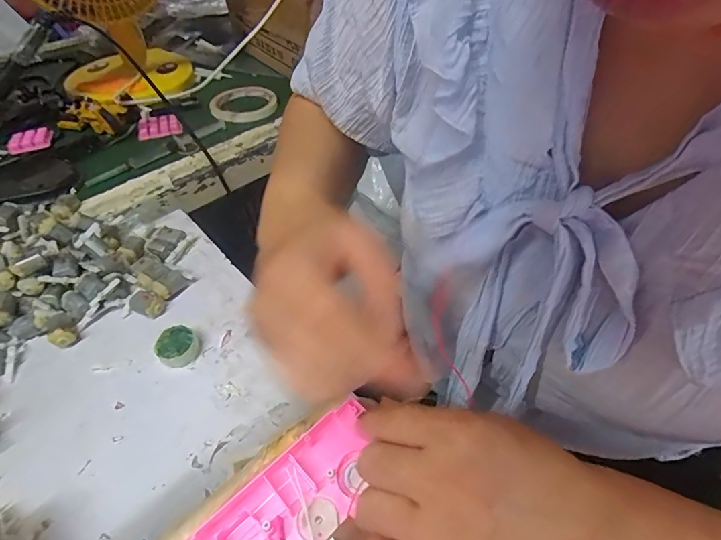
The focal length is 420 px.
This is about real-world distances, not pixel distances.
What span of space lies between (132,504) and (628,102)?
1.220 feet

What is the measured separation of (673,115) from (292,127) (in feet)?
0.917

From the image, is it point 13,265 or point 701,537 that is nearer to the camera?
point 701,537

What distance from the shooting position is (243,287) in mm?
416

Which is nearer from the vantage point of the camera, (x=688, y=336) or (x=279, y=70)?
(x=688, y=336)

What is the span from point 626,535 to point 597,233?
146 mm

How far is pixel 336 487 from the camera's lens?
26.1 centimetres

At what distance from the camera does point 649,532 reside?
0.651 ft

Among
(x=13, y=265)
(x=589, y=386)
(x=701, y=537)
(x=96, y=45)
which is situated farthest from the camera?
(x=96, y=45)

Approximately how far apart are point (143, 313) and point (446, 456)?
0.308 meters

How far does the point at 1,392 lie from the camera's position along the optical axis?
1.126 feet

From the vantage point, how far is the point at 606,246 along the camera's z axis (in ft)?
0.636

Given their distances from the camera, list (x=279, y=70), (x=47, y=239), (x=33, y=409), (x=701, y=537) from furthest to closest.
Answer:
(x=279, y=70) → (x=47, y=239) → (x=33, y=409) → (x=701, y=537)

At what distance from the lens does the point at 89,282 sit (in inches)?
15.32

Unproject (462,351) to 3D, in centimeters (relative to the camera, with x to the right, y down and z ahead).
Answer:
(6.9, 5.6, 28.5)

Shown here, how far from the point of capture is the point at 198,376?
0.351 metres

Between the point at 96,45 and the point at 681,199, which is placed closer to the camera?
the point at 681,199

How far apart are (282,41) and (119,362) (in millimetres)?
553

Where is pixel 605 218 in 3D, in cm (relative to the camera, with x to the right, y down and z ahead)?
(11.1, -2.4, 19.0)

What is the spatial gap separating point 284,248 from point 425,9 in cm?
14.0

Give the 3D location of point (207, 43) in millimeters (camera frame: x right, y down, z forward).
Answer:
(-285, -423, 789)

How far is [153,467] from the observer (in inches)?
11.88

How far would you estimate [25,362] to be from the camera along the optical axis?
36.1 cm
